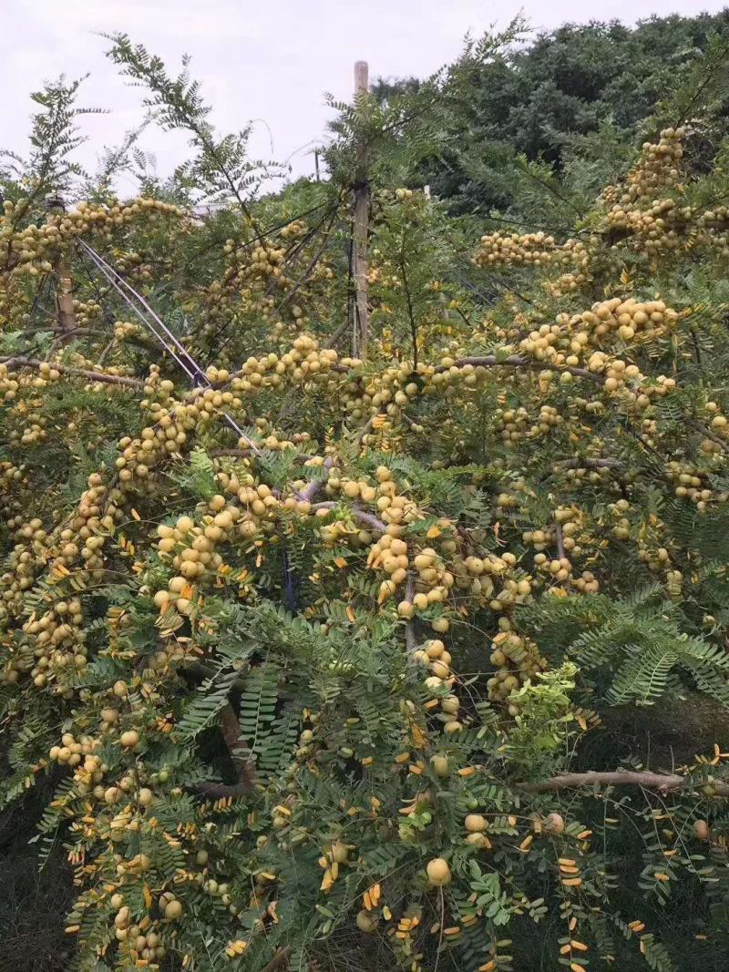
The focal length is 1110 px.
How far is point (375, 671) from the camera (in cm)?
119.8
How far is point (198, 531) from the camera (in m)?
1.333
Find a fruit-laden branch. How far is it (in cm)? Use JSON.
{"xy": [519, 363], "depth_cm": 157.6}
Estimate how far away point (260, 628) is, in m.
1.275
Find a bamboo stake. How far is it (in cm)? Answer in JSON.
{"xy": [361, 228], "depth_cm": 199.7}
